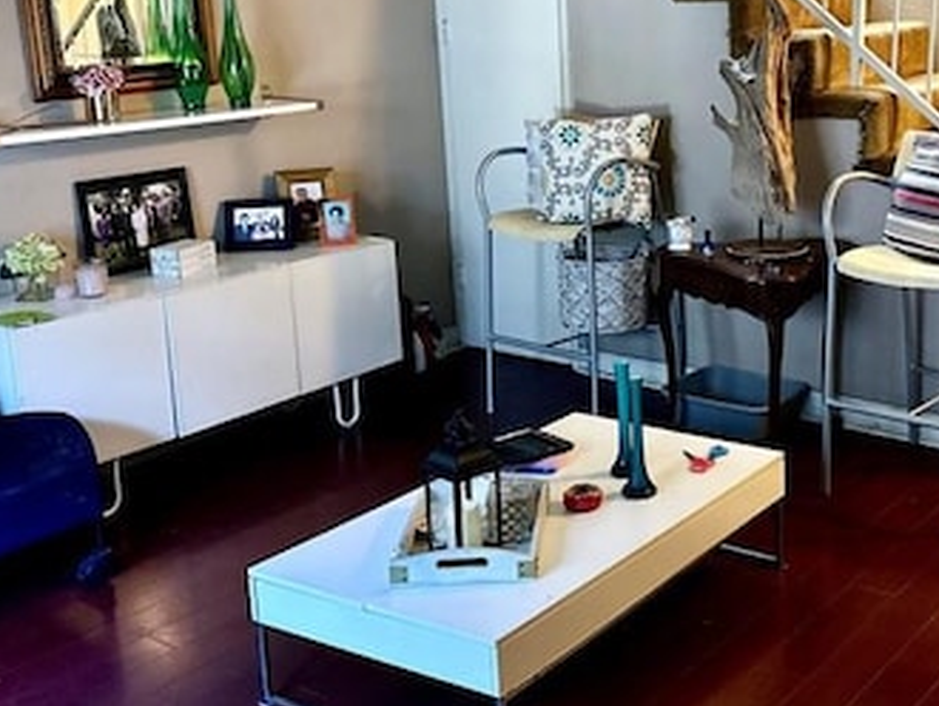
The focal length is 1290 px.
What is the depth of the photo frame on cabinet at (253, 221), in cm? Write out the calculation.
Endpoints: (218, 225), (298, 223)
Physical size ≈ 28.2 cm
Apparent size = √((298 - 218)² + (225 - 223)²) = 80 px
Distance from the camera = focal length × physical size / apparent size = 1290 × 28.2 / 80 = 454.7 cm
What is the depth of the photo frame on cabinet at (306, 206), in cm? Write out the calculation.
Endpoints: (304, 168), (304, 240)
Physical size ≈ 26.2 cm
Apparent size = 240 - 168 = 72 px
Distance from the camera = focal length × physical size / apparent size = 1290 × 26.2 / 72 = 469.4 cm
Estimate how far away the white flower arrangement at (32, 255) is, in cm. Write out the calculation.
Endpoints: (0, 264), (64, 257)
Physical size ≈ 19.6 cm
Apparent size = √((64 - 0)² + (264 - 257)²) = 64 px
Distance from the camera = focal length × physical size / apparent size = 1290 × 19.6 / 64 = 395.1 cm
